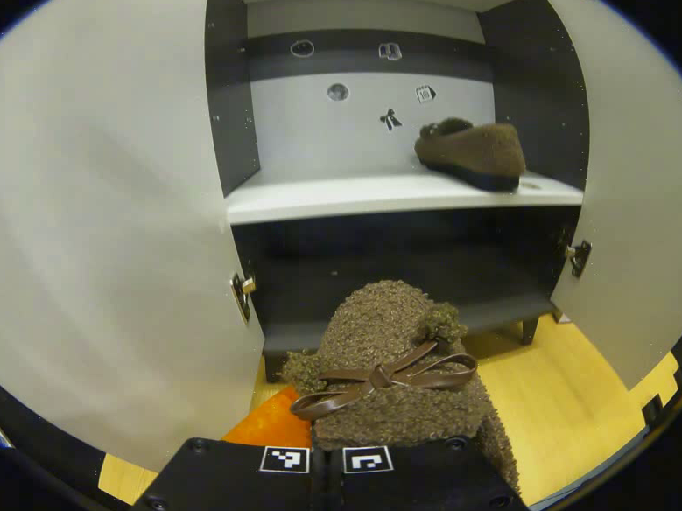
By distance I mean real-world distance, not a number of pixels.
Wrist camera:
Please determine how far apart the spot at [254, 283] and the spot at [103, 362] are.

~21.8 centimeters

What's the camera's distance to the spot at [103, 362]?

~8.3 centimeters

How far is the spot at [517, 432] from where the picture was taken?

~27.4 centimeters

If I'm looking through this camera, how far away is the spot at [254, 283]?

~30.0 centimeters

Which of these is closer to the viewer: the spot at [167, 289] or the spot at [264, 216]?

The spot at [167, 289]

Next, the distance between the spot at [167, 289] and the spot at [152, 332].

~3.5 centimeters

